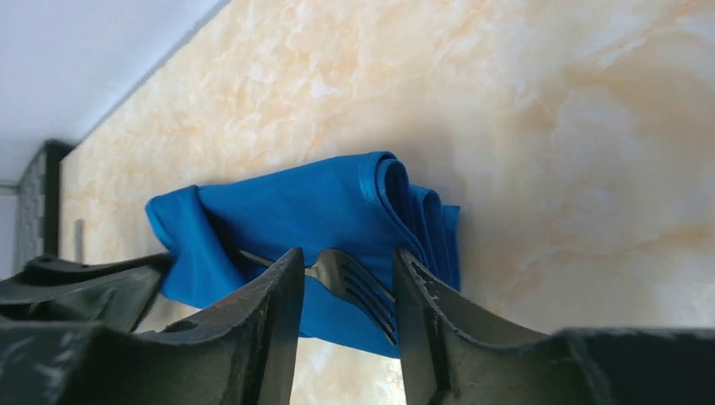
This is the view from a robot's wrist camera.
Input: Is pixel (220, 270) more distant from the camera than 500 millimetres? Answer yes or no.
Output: No.
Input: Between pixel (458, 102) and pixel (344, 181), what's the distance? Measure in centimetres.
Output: 5.9 centimetres.
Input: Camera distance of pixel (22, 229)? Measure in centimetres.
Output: 70.9 centimetres.
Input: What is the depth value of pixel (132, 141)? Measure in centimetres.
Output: 39.7 centimetres.
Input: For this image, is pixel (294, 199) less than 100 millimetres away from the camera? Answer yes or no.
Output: No.
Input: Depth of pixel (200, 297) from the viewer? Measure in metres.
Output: 0.252 metres.
